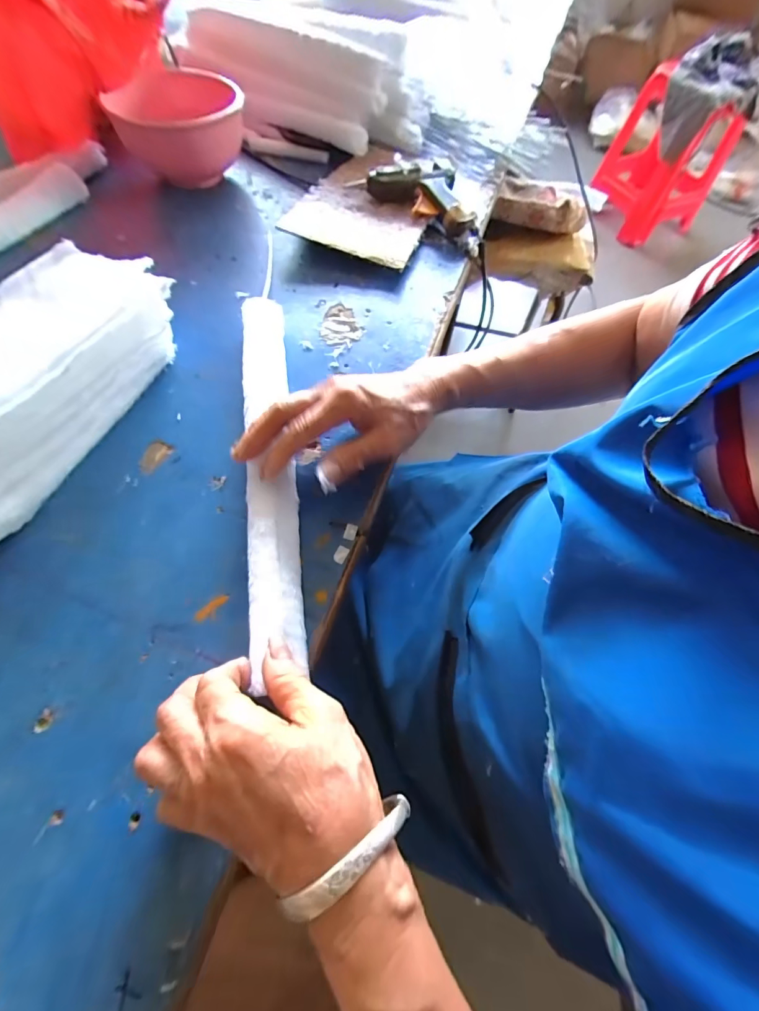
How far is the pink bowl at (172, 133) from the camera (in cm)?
49.2
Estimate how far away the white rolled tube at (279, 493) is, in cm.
30.1
